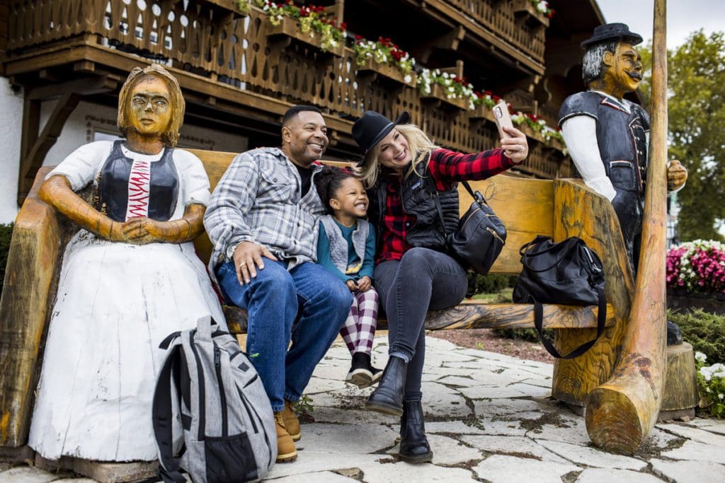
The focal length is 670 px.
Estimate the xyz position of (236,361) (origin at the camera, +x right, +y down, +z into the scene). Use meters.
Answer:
(-0.44, 0.42, 2.35)

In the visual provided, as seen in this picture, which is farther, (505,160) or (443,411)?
(443,411)

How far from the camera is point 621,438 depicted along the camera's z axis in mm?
2871

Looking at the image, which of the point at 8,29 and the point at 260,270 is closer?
the point at 260,270

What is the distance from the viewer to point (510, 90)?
1561cm

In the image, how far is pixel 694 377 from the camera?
12.2 ft

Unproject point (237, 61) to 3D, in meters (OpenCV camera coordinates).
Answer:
(-1.41, -2.04, 7.56)

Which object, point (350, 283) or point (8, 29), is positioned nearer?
point (350, 283)

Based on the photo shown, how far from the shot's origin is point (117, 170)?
8.98 feet

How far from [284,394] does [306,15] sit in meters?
6.13

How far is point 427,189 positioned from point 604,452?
1.39 meters

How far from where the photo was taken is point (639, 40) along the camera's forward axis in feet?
13.1

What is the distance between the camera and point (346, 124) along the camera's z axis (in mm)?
9039

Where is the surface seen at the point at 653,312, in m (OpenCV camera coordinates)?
(1.44, 0.35, 3.31)

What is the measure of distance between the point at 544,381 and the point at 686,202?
2591cm

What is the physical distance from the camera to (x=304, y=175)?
3.24 metres

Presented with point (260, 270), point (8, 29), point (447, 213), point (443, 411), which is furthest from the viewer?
point (8, 29)

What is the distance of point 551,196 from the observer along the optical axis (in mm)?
4027

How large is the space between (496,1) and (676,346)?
11786 millimetres

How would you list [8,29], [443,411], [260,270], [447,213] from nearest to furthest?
[260,270], [447,213], [443,411], [8,29]

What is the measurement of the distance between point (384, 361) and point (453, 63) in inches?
416

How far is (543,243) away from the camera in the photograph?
3.49 meters

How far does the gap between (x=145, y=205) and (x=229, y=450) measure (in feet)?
3.59
